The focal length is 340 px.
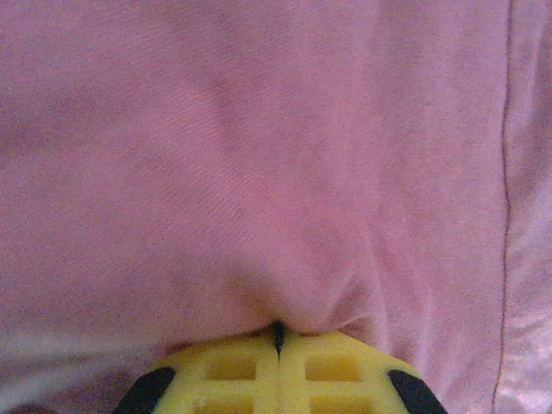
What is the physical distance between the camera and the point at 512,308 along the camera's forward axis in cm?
12.2

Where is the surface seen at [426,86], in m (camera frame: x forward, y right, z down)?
(0.089, 0.040, -0.032)

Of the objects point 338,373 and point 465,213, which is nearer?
point 338,373

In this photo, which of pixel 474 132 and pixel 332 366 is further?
pixel 474 132

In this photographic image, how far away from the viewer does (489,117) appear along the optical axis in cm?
10.0

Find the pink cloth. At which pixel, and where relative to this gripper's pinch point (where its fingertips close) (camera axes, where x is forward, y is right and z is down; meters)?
(276, 173), offset (-0.024, -0.001, -0.037)

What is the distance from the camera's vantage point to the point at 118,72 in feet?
0.19

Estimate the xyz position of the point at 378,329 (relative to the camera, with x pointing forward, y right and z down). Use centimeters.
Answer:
(8.4, 2.5, 3.0)

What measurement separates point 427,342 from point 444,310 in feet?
0.04

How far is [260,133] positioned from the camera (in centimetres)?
6.9

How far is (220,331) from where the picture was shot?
0.07 m

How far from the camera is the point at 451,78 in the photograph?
91mm

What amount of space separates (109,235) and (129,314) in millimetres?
16

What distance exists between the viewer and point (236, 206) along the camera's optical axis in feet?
0.21

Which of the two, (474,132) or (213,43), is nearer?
(213,43)

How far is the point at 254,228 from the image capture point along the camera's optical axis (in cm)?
6.6

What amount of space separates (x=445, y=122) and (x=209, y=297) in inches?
3.05

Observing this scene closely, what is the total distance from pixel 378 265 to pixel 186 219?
5.1cm
